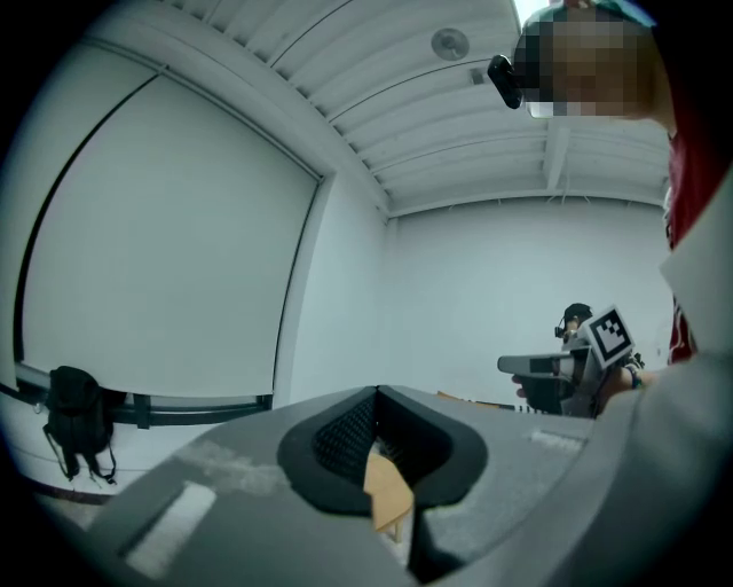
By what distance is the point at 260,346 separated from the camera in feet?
3.351

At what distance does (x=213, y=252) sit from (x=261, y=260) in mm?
309

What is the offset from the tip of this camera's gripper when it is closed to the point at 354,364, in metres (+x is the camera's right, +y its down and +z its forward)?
(-0.140, 0.582, 1.413)

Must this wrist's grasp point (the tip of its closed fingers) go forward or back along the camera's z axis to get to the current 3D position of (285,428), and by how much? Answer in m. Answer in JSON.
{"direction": "back", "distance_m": 0.055}

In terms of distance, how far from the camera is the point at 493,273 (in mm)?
1374

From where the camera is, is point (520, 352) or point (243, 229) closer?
point (243, 229)

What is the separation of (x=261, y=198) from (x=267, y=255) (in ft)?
1.314

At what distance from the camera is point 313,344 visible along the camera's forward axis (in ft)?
3.799

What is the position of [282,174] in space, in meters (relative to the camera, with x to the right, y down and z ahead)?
(-0.665, -0.925, 1.093)

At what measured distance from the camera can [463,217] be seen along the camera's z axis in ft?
5.282

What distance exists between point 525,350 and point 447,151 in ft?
6.014

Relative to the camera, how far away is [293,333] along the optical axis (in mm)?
1083

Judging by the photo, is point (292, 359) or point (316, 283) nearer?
point (292, 359)

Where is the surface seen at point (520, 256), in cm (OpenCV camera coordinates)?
(138.3, -35.3, 126.2)

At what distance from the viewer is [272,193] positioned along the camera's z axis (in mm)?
1046

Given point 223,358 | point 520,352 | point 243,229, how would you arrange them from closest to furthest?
point 223,358
point 243,229
point 520,352

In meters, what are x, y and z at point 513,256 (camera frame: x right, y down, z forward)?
(1.327, -0.355, 1.296)

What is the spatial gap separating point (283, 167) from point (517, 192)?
6.844 feet

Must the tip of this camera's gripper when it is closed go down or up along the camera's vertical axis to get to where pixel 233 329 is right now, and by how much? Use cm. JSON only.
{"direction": "down", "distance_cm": 15.6}

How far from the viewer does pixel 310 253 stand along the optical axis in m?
1.181

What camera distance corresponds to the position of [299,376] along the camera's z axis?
1053 millimetres

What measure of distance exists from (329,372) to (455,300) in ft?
4.150

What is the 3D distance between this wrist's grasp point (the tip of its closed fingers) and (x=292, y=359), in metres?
1.116

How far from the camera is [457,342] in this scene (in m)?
1.424

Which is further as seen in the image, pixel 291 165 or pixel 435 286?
pixel 435 286

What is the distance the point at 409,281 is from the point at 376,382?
112.8 centimetres

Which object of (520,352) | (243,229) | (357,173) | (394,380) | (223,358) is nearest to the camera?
(223,358)
